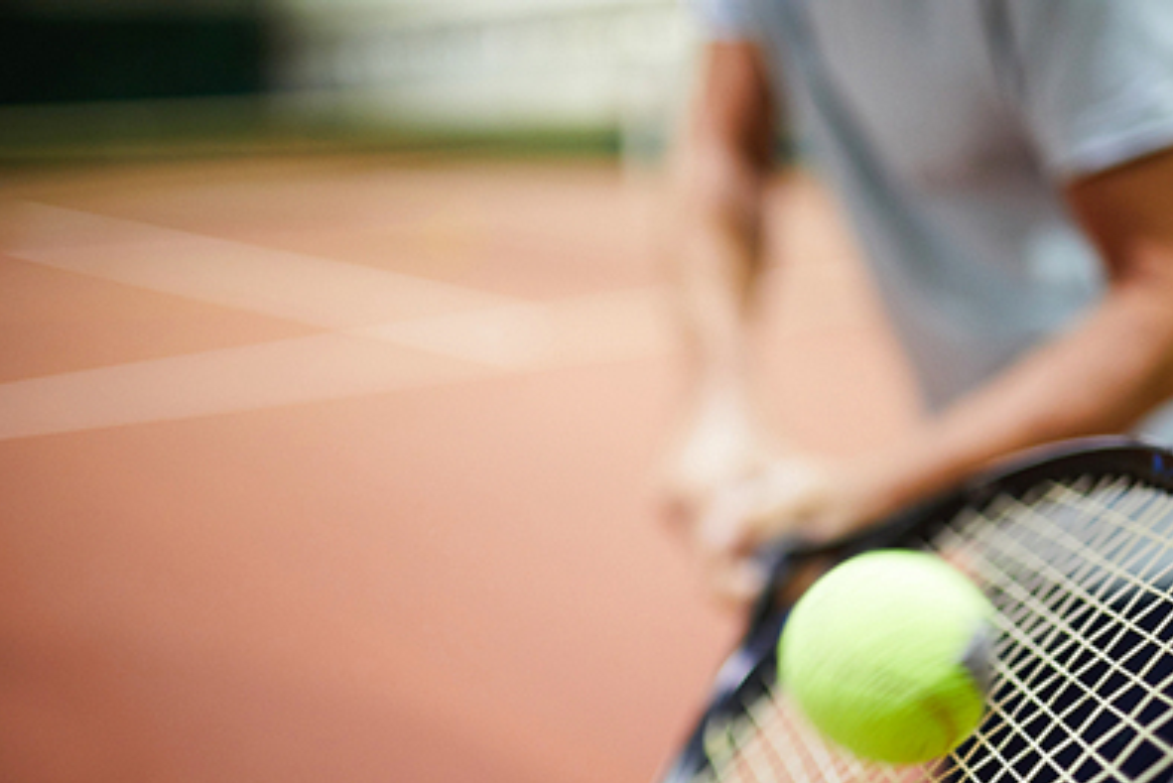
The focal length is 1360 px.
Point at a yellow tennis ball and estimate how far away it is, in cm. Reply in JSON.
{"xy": [891, 656], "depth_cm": 41.5}
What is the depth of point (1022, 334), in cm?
53.4
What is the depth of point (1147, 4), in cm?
42.4
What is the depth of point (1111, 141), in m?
0.431
